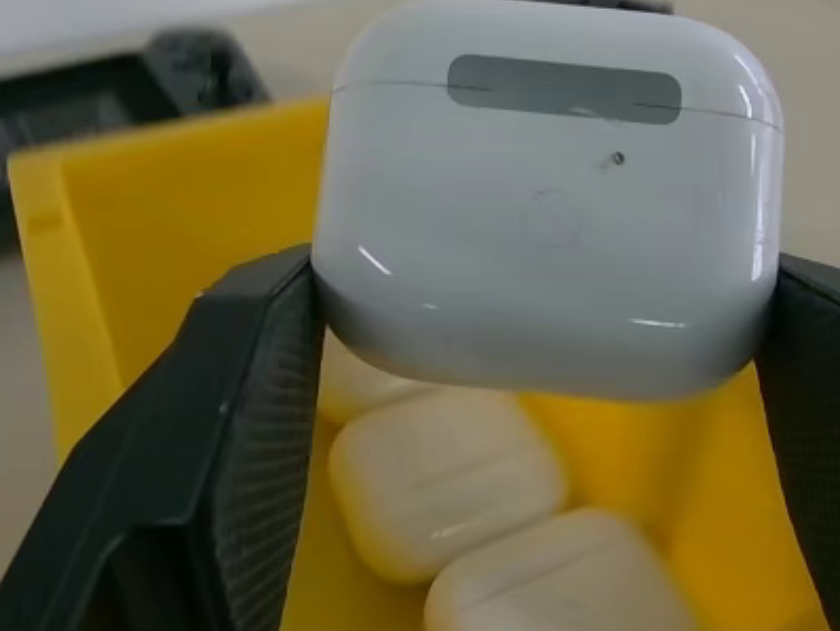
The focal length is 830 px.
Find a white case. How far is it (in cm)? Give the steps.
Location: (535, 224)
Edge pixels: (324, 178), (778, 217)
Size in pixels = sqrt((778 - 324)**2 + (217 - 178)**2) = 456 px
Actual size ~ 5.1 cm
Distance from the camera = focal length * actual size / size in pixels = 830 * 5.1 / 456 = 9.3 cm
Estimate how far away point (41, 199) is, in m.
0.206
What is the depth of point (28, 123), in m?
0.397
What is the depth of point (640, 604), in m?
0.192
